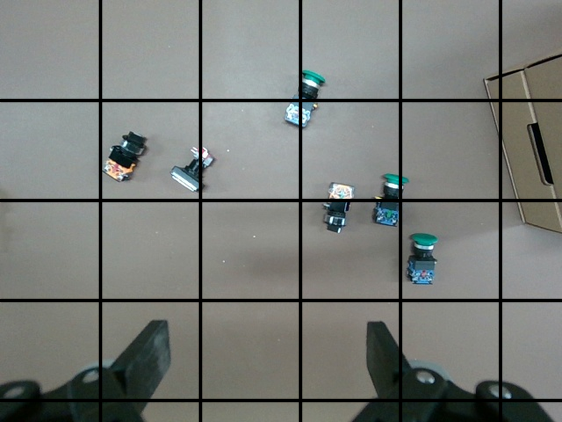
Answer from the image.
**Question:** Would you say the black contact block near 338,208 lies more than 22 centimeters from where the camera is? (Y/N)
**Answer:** Y

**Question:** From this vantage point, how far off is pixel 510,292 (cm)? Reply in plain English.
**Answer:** I'd estimate 57.1 centimeters.

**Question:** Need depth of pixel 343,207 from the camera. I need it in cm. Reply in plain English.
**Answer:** Its depth is about 52.7 centimeters.

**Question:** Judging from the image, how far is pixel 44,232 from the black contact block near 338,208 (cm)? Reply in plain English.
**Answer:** Just about 49.0 centimeters.

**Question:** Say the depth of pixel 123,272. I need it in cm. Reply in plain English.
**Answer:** Somewhere near 57.5 centimeters.

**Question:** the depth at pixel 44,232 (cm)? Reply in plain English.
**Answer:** Maybe 56.6 centimeters.

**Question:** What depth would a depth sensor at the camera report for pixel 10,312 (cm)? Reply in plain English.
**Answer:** It's 59.1 centimeters away.

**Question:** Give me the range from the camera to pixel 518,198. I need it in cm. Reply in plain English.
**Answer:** Close to 54.0 centimeters.

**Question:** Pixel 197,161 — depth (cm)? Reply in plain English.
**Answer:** Its depth is about 52.3 centimeters.

